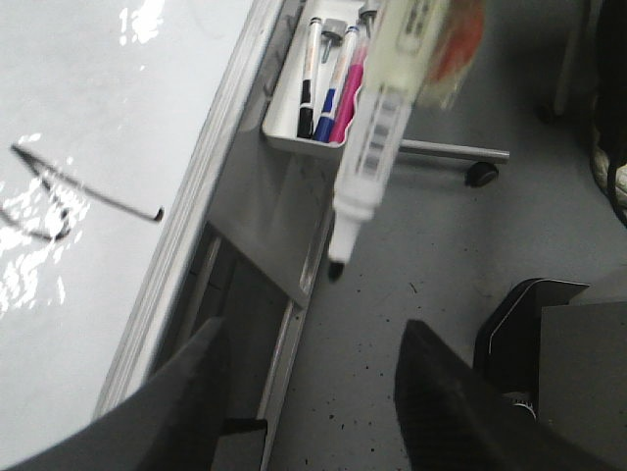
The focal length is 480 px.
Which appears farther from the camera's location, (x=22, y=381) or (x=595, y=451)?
(x=595, y=451)

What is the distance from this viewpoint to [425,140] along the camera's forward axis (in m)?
1.198

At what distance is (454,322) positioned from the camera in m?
1.021

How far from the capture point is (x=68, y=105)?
0.254 metres

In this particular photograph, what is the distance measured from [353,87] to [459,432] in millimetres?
424

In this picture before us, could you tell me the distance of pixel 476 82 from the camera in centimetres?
123.6

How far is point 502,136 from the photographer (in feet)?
3.826

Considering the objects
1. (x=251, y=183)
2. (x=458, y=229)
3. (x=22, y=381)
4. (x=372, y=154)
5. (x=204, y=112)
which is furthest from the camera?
(x=458, y=229)

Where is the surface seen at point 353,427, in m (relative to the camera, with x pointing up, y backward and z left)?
(-0.423, -0.976, -0.078)

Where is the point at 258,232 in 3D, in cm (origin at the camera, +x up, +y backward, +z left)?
(-1.6, -47.7, 5.5)

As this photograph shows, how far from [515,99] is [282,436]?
945 mm

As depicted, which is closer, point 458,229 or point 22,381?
point 22,381

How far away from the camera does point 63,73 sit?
25.4cm

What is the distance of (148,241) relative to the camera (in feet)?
0.887

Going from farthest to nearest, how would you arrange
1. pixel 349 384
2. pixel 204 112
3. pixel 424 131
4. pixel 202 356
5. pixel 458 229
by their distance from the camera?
pixel 424 131, pixel 458 229, pixel 349 384, pixel 204 112, pixel 202 356

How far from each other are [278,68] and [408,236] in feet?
2.338

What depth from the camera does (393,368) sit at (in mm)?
1005

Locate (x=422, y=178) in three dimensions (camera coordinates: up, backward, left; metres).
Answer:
(0.092, -1.171, -0.263)

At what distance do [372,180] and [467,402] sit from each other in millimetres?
68

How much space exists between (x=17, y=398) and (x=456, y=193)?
1035 millimetres

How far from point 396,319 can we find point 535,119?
588 mm

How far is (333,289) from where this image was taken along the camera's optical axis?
1.101 metres

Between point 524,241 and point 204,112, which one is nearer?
point 204,112
